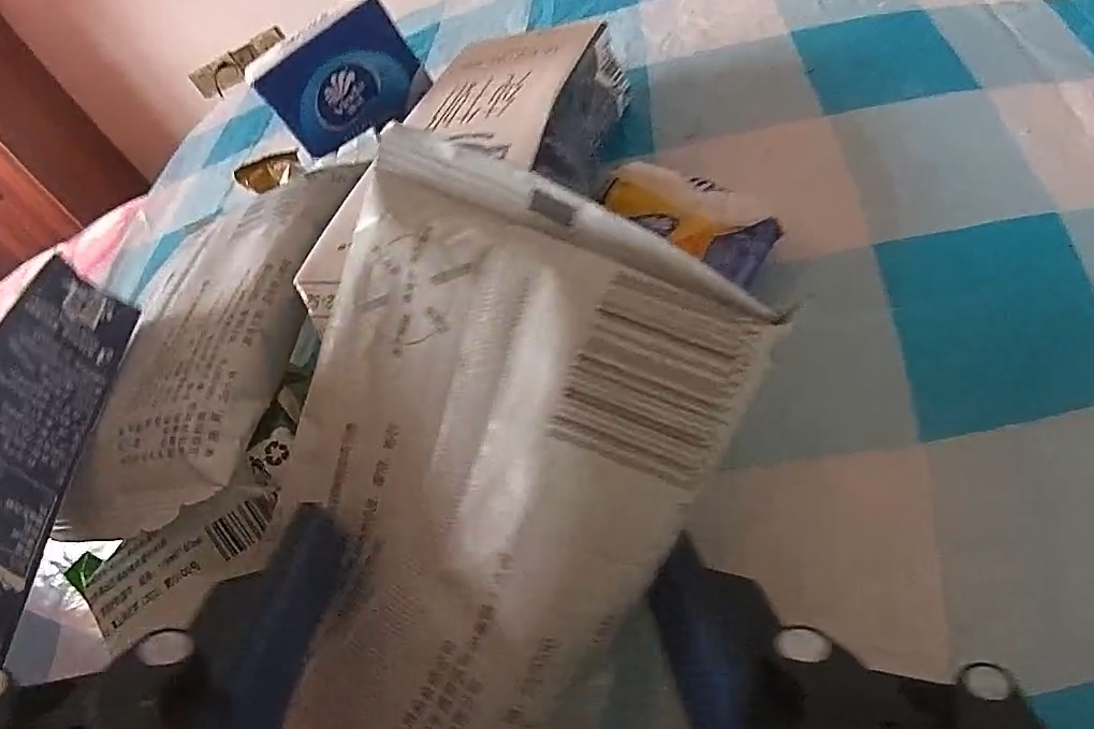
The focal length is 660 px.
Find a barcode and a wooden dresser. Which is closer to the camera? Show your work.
Barcode: pixel (652, 384), depth: about 9.1 cm
Wooden dresser: pixel (14, 172), depth: about 156.5 cm
Compare the depths: 9.1 < 156.5
Answer: barcode
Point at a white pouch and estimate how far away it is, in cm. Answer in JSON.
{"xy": [533, 380], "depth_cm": 10.0}
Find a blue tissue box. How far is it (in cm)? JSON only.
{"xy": [348, 74], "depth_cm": 22.1}
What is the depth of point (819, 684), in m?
0.064
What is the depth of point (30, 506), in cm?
12.8
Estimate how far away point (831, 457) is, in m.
0.135
